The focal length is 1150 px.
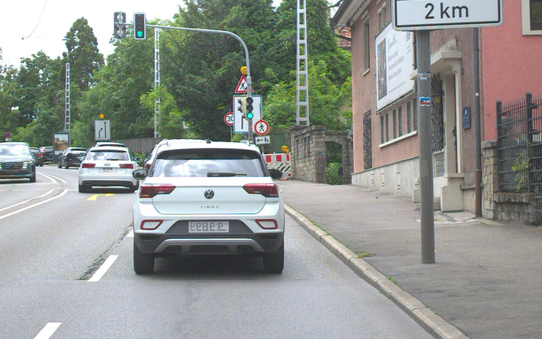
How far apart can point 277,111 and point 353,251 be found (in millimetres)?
34831

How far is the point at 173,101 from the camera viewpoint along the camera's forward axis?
68598 mm

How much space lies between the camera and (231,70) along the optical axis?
2102 inches

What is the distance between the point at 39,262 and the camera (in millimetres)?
14831

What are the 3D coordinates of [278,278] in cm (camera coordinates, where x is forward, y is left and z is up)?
(1304, -9, -123)

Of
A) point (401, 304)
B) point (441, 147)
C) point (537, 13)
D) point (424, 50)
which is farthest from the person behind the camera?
point (424, 50)

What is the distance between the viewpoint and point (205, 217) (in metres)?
12.4

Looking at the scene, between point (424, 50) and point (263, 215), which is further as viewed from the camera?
point (424, 50)

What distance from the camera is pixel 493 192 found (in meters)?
20.2

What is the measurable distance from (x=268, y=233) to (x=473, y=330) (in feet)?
13.1

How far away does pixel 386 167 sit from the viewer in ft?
107

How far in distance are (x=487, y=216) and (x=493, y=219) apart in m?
0.13

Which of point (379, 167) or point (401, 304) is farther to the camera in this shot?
point (379, 167)

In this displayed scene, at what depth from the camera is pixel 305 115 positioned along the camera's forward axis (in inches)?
1965

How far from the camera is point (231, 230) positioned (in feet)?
40.6

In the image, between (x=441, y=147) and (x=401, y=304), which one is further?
(x=441, y=147)

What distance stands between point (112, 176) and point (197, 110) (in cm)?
3312

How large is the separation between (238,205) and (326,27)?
43678 millimetres

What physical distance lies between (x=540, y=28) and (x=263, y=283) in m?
9.71

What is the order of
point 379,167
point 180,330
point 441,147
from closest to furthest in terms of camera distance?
point 180,330 → point 441,147 → point 379,167

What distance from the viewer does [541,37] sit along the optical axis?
798 inches

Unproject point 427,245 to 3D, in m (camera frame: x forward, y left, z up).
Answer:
(15.88, -2.17, -1.04)

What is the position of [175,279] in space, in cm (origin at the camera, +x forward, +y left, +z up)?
(1303, 108, -124)
